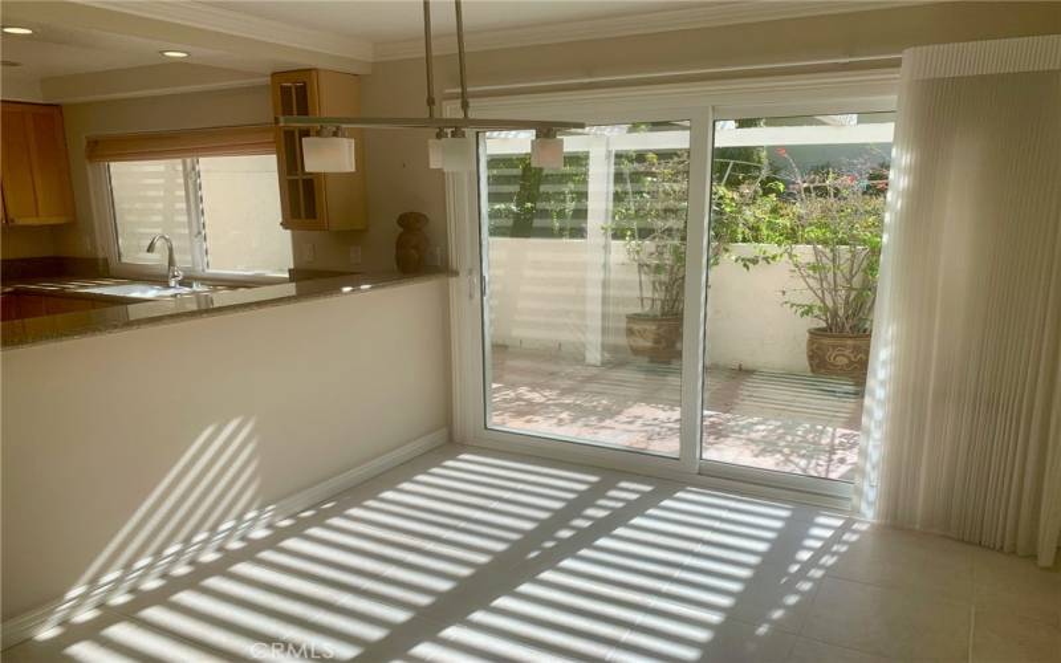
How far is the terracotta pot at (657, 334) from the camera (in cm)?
377.9
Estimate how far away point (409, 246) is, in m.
4.027
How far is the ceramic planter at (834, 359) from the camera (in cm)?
342.0
